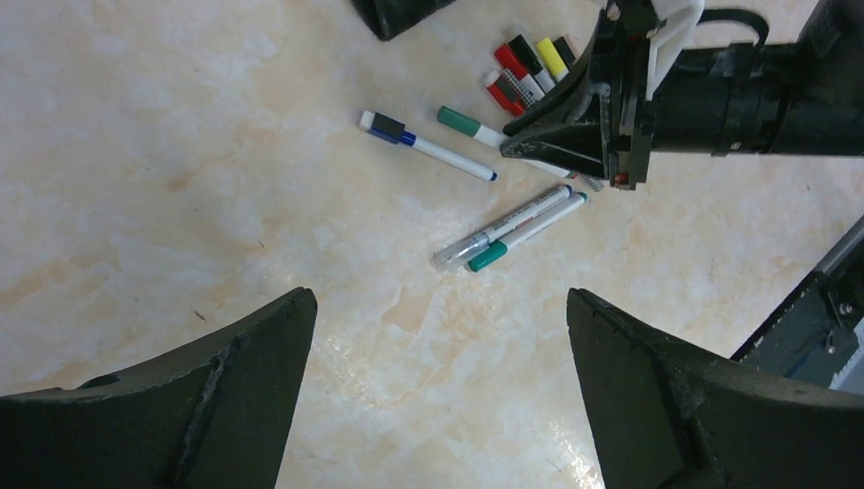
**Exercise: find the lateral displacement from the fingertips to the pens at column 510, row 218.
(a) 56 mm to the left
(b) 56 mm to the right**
(b) 56 mm to the right

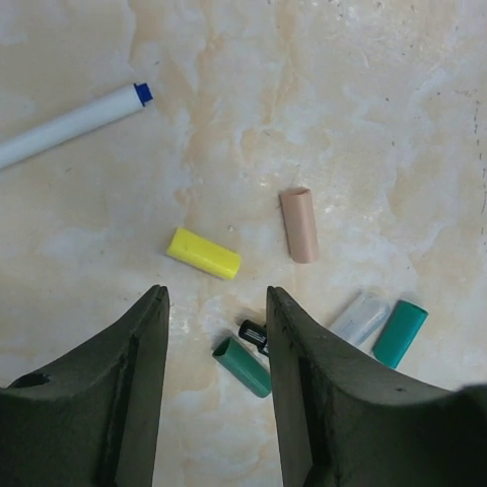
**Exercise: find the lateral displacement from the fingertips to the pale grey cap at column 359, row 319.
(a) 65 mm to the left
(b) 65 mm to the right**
(b) 65 mm to the right

